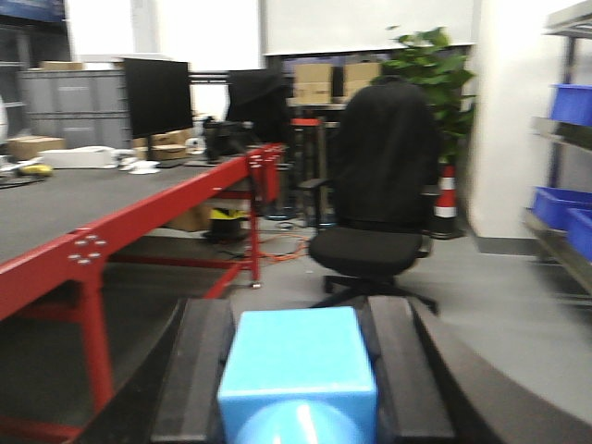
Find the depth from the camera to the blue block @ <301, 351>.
0.3 ft
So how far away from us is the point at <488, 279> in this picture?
8.1 ft
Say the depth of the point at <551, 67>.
8.1 ft
